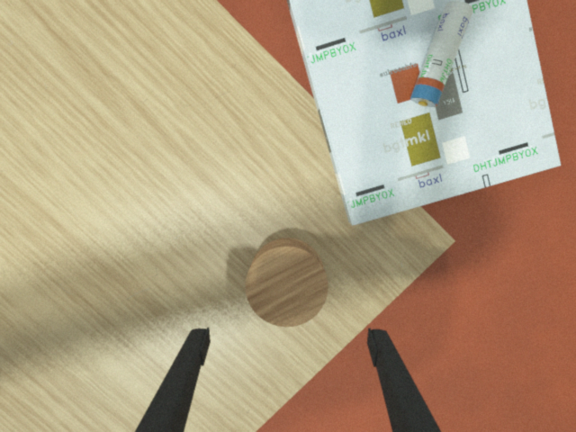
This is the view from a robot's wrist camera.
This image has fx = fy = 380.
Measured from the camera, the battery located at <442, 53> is 191 mm away.
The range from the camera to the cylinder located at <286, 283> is 209 mm.
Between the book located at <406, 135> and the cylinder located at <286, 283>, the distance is 105 mm.
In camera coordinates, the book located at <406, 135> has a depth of 210 mm.
